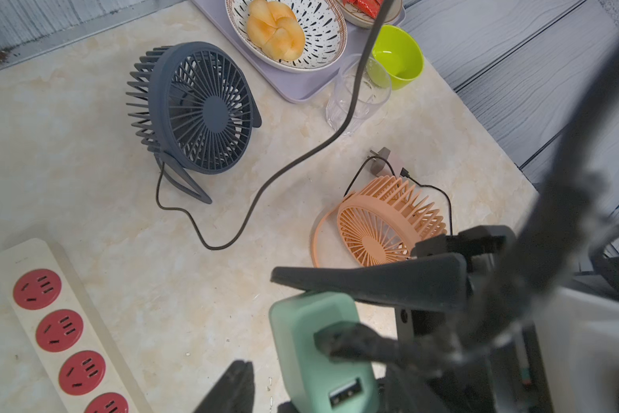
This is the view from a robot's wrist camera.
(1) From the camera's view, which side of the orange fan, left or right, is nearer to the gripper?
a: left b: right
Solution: a
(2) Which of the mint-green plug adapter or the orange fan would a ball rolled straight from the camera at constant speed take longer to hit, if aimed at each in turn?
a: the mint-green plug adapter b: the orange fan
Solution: b
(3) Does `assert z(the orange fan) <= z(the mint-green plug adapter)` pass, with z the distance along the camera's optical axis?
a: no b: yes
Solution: a
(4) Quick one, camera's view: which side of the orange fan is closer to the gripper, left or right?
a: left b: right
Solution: a
